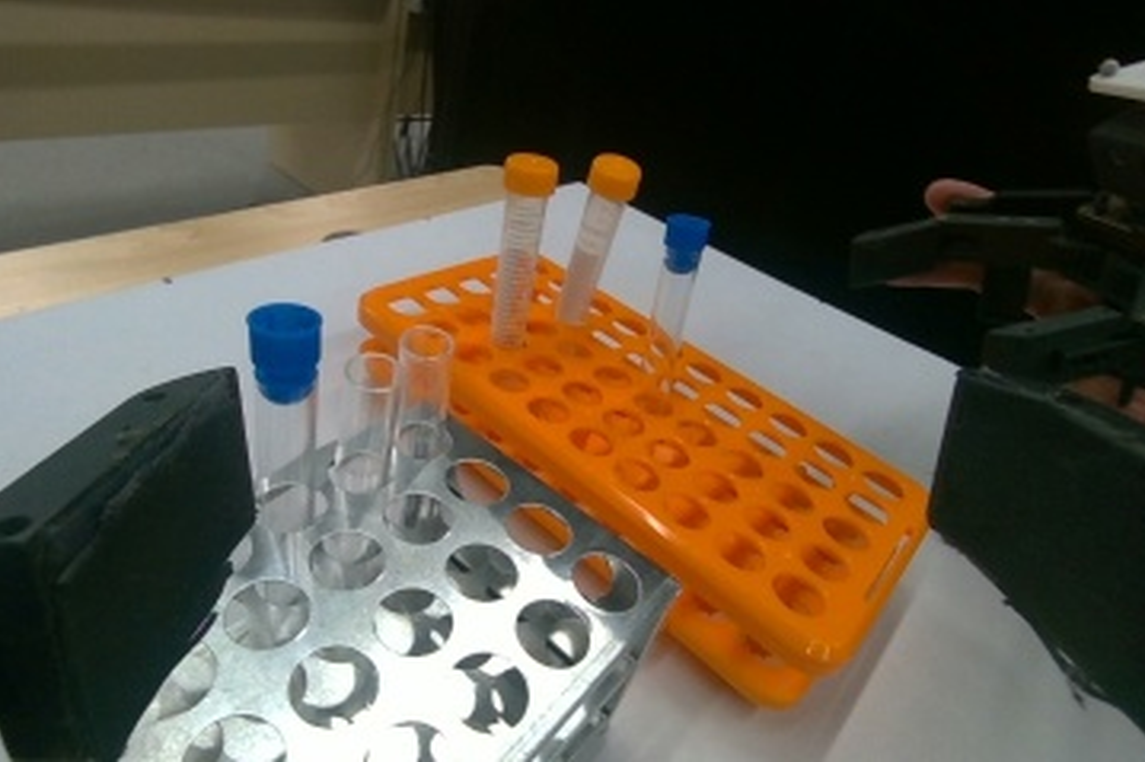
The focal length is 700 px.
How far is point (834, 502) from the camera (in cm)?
26.9
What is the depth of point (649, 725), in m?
0.232
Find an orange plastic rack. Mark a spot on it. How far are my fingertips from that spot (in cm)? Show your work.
Where the fingertips would meet: pixel (577, 391), depth ≈ 11.2 cm
Orange plastic rack: pixel (757, 505), depth ≈ 25.9 cm
Ahead = object depth - fingertip depth = 25.9 - 11.2 = 14.7 cm
Right of the fingertips ≈ 8.0 cm
Down from the fingertips ≈ 4.5 cm
Distance = sqrt(ahead^2 + right^2 + down^2) = sqrt(14.7^2 + 8.0^2 + 4.5^2) = 17.3 cm
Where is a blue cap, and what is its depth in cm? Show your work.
Location: (285, 323)
Opposite edges: (283, 304), (283, 403)
Span in pixels = 403 - 304 = 99 px
Real span ≈ 2.3 cm
Distance from the camera = focal length * real span / span in pixels = 700 * 2.3 / 99 = 16.3 cm
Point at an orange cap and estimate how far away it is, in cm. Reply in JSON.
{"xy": [527, 167], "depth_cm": 26.9}
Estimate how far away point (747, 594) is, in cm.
22.2
